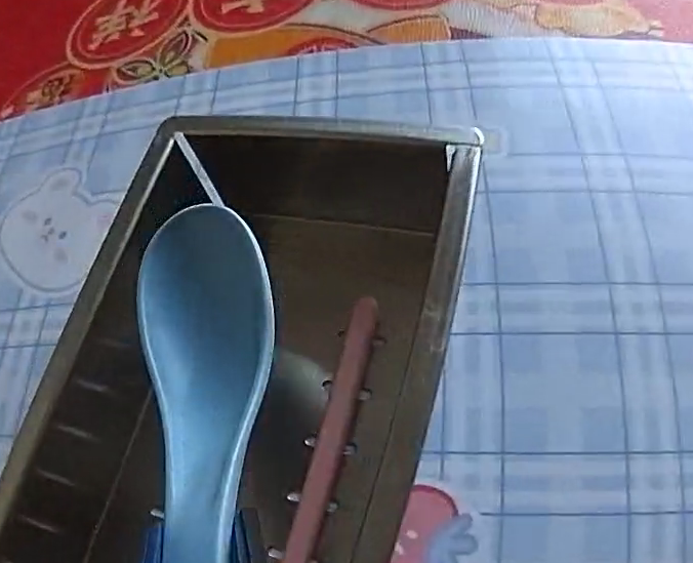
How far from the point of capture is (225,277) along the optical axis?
0.464ft

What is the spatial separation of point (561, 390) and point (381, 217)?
72mm

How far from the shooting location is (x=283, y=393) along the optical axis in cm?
17.5

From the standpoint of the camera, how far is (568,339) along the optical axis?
0.172 metres

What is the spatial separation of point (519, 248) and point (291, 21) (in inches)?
6.03

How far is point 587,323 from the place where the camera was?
173 mm

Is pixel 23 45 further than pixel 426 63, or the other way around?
pixel 23 45

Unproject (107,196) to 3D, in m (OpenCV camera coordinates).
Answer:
(-0.091, -0.035, 0.232)

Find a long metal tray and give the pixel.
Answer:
(51, 486)

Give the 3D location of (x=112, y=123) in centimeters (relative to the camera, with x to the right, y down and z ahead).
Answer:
(-9.7, -7.1, 25.6)

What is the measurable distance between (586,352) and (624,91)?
11.0cm

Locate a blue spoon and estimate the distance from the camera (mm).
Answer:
(205, 343), 133 mm

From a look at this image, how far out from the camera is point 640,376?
16.2 centimetres

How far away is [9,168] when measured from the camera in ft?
0.847

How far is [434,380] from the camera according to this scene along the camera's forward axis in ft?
0.427

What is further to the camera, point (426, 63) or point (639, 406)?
point (426, 63)

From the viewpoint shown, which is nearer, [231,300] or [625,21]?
[231,300]

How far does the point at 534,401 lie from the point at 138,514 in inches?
4.51

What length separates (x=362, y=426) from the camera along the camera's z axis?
0.166 m

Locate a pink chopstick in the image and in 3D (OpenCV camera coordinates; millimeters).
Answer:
[333, 445], at (-3, 43, 164)
